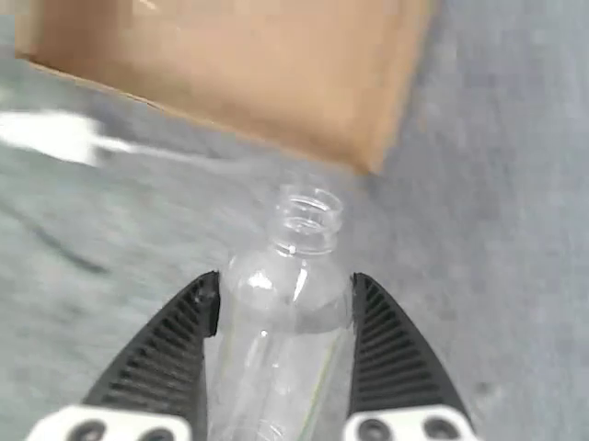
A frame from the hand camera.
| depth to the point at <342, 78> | 23.0 centimetres. |
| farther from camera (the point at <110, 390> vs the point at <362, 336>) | The point at <362, 336>. |
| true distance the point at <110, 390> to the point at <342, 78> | 19.6 centimetres. |
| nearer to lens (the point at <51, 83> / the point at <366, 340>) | The point at <366, 340>. |
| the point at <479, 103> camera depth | 24.0 centimetres. |
